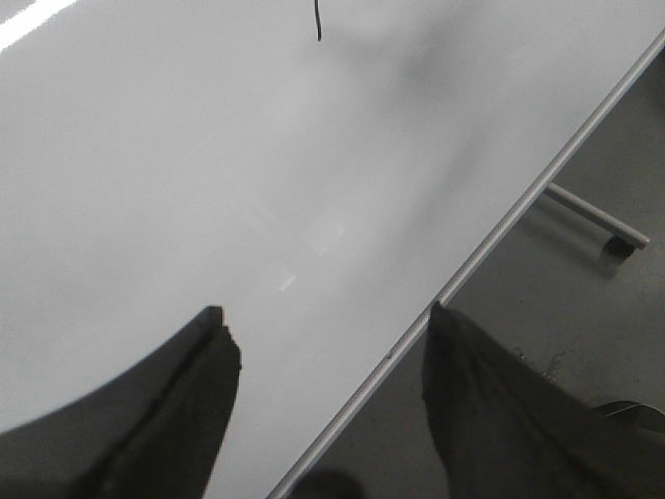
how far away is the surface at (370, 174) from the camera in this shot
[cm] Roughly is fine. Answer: 40 centimetres
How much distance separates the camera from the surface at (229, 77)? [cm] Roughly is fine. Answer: 33 centimetres
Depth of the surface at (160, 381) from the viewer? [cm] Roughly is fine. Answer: 8 centimetres
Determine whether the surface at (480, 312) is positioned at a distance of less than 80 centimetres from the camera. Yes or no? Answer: no
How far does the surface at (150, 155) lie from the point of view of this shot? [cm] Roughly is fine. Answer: 31 centimetres
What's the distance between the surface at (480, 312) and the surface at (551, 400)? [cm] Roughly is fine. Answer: 116 centimetres
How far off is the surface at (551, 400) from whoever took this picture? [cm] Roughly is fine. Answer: 8 centimetres
